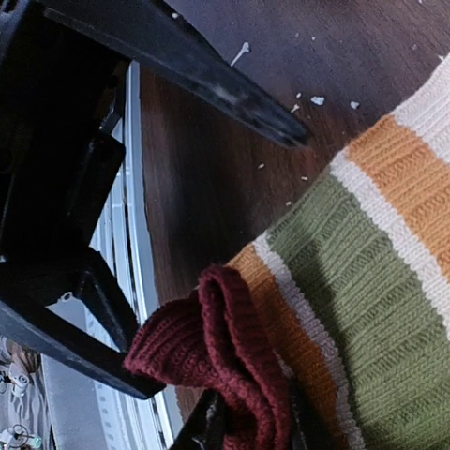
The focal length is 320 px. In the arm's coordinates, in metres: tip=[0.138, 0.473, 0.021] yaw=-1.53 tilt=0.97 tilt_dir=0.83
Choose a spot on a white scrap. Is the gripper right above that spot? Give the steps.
White scrap: pixel (246, 49)
Spot straight below the gripper: (254, 394)
Error right in the image ≈ -0.012 m
Error up in the image ≈ 0.145 m
Image right, in the arm's axes = (cos(yaw), sin(yaw)) = (cos(-1.53), sin(-1.53)) = (0.041, -0.999)
Image up, in the arm's axes = (-sin(yaw), cos(yaw)) = (0.999, 0.041)
Move = error right × image right + error up × image up = -0.012 × (0.041, -0.999) + 0.145 × (0.999, 0.041) = (0.144, 0.018) m
Goal = tip + move = (0.138, 0.473) + (0.144, 0.018) = (0.282, 0.491) m
Distance to move = √(0.144² + 0.018²) = 0.145 m
Lined up (within 0.02 m)? 0.145 ≥ 0.02, so no
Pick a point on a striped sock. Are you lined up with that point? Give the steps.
Striped sock: pixel (397, 283)
Spot straight below the gripper: (254, 394)
Error right in the image ≈ 0.047 m
Error up in the image ≈ 0.034 m
Image right, in the arm's axes = (cos(yaw), sin(yaw)) = (cos(-1.53), sin(-1.53)) = (0.041, -0.999)
Image up, in the arm's axes = (-sin(yaw), cos(yaw)) = (0.999, 0.041)
Move = error right × image right + error up × image up = 0.047 × (0.041, -0.999) + 0.034 × (0.999, 0.041) = (0.036, -0.046) m
Goal = tip + move = (0.138, 0.473) + (0.036, -0.046) = (0.174, 0.427) m
Distance to move = √(0.036² + (-0.046)²) = 0.058 m
Lined up (within 0.02 m)? 0.058 ≥ 0.02, so no
